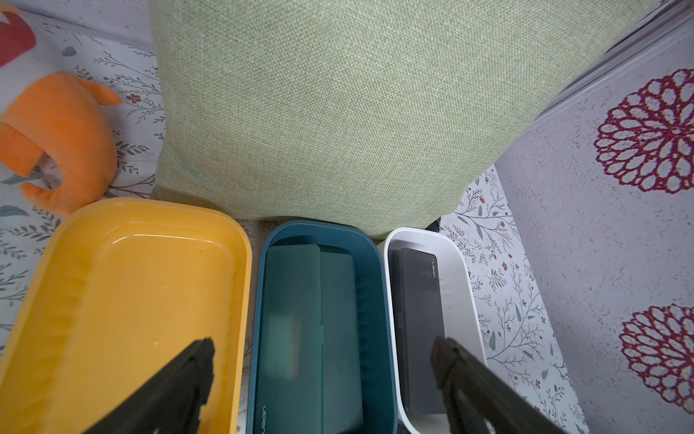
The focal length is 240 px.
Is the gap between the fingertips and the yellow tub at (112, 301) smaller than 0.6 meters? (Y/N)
Y
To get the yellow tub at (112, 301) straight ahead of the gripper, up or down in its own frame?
down
